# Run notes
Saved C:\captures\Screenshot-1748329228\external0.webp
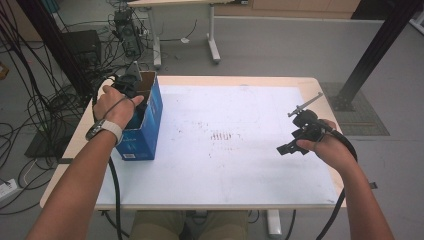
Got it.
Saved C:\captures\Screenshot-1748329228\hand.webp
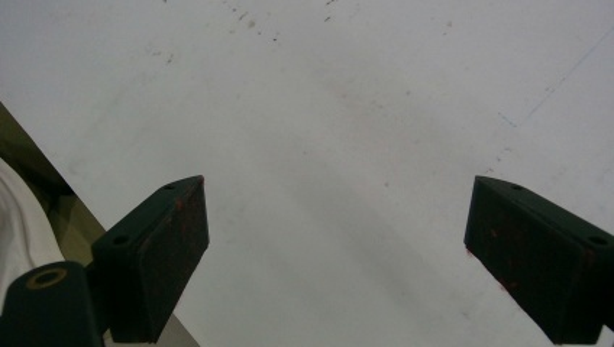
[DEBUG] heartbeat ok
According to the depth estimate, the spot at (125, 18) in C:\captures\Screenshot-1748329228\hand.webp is 24.2 centimetres from the camera.
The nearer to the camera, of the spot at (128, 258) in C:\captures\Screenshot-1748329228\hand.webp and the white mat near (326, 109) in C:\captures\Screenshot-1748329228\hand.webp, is the spot at (128, 258) in C:\captures\Screenshot-1748329228\hand.webp.
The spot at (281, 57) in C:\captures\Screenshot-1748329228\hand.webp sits 22.2 centimetres from the camera.
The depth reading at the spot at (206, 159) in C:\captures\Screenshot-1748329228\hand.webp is 21.9 centimetres.
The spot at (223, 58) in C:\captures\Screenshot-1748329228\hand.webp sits 22.8 centimetres from the camera.
